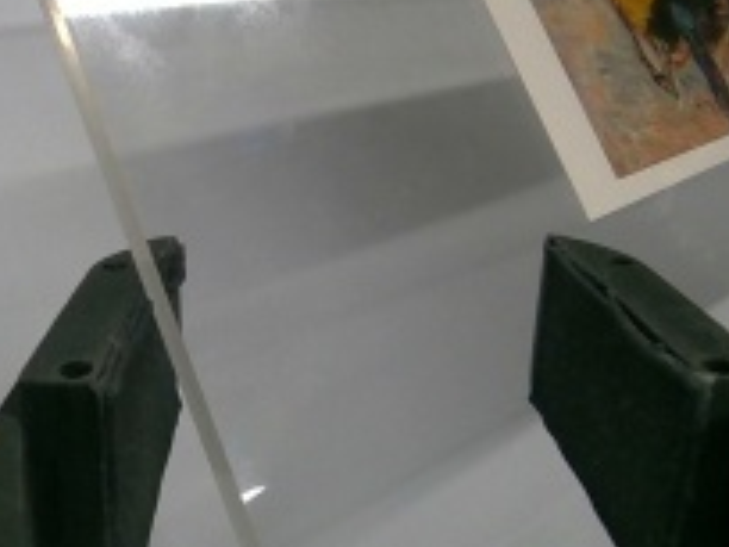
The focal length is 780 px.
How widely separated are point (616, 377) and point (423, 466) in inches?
3.85

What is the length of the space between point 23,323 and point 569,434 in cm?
11.6

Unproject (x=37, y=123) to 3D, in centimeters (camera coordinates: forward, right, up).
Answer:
(20.1, -8.9, 4.1)

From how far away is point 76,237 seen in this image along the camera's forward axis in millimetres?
181

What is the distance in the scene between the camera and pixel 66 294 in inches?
6.67

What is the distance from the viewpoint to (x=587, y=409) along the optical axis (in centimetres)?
9.4

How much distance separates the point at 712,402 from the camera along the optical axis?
7.4cm

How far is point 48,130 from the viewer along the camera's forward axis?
0.20 metres

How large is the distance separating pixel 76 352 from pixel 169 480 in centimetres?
8.8

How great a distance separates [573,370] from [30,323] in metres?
0.12

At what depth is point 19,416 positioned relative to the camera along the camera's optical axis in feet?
0.23

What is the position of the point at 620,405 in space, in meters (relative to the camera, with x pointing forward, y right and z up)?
(0.087, 0.027, -0.014)

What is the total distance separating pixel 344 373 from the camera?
183 mm

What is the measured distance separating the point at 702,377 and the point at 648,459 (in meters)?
0.01

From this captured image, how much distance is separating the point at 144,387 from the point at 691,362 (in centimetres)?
5.4

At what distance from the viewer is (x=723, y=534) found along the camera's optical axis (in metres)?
0.08

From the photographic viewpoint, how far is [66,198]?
0.19 meters

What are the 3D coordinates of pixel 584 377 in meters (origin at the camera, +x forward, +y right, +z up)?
(0.095, 0.025, -0.012)
